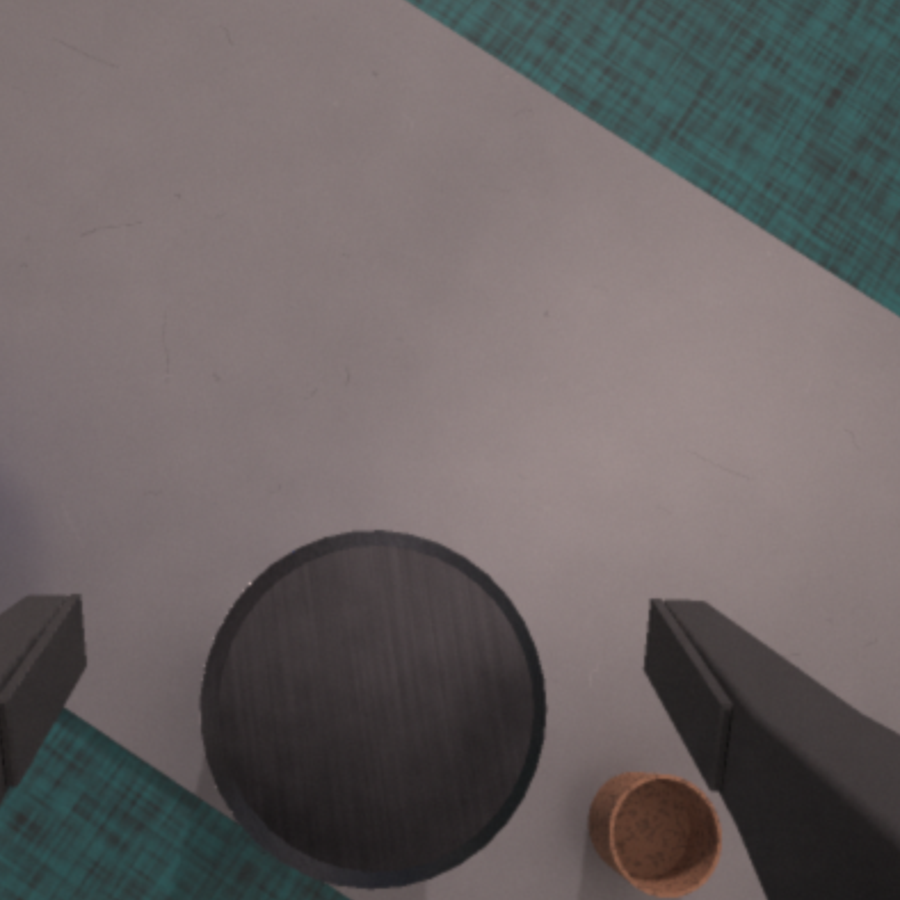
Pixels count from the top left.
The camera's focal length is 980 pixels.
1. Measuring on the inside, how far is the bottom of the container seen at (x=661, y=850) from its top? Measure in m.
0.018
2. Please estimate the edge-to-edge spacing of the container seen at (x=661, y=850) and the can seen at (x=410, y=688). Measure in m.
0.049
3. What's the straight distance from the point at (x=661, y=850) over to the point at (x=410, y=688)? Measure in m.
0.149
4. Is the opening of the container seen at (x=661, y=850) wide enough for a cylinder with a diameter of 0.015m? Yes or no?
Yes
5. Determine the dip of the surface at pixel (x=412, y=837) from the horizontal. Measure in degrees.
0
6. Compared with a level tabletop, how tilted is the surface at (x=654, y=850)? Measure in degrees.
0
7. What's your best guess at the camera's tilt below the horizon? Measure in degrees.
73
